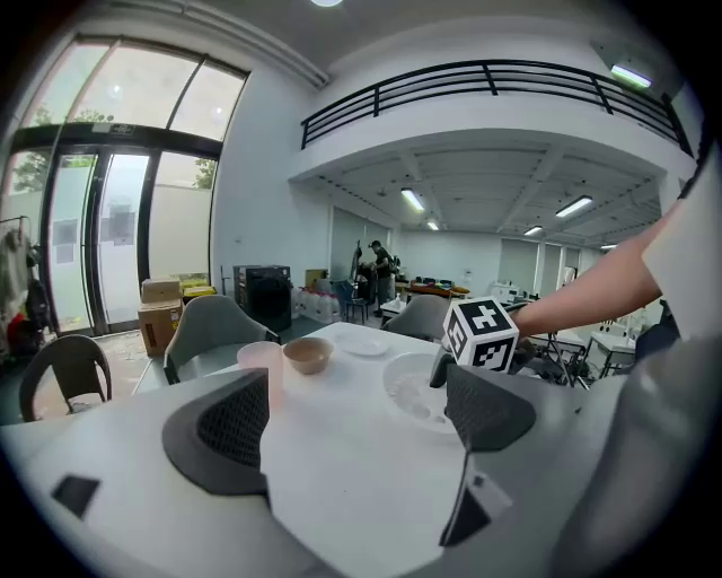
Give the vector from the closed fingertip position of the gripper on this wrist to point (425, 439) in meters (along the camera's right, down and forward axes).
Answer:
(0.135, 0.278, 0.174)

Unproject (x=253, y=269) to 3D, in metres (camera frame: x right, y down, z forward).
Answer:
(-1.618, -0.261, 2.374)

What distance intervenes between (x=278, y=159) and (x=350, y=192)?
2788 millimetres

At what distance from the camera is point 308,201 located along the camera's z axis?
170.86 inches

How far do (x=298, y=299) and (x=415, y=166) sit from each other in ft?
13.023

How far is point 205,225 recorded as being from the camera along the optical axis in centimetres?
267.7

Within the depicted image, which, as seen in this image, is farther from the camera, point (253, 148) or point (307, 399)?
point (253, 148)

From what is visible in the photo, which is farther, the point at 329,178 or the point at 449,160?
the point at 329,178

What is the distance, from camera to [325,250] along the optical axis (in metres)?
5.181

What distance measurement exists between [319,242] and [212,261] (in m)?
2.913

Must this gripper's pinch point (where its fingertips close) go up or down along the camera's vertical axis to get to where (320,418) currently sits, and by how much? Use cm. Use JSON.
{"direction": "down", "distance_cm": 25.3}

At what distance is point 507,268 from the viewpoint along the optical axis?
6405mm

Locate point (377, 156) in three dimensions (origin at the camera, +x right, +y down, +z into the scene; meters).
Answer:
(0.382, -2.782, 3.152)

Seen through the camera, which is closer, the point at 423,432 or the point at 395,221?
the point at 423,432

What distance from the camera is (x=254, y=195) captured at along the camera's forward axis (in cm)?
311.4

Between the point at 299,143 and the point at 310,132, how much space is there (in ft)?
1.381

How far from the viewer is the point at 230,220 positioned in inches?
111.20

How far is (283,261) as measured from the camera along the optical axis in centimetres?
401.1

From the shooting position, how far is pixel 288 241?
403.6cm

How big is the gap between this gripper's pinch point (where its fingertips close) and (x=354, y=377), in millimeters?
452

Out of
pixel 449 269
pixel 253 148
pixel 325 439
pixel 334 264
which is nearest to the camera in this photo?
pixel 325 439

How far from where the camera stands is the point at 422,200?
541.5 centimetres

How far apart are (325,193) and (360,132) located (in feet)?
8.141

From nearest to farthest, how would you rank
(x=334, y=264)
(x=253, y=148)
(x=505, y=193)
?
(x=253, y=148) → (x=505, y=193) → (x=334, y=264)

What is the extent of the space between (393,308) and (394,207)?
572.0 centimetres

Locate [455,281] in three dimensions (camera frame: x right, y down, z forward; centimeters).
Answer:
(461.7, -22.7, 766.7)

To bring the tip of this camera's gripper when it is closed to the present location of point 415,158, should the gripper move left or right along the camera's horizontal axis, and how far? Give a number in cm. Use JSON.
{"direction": "right", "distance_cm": 117.4}
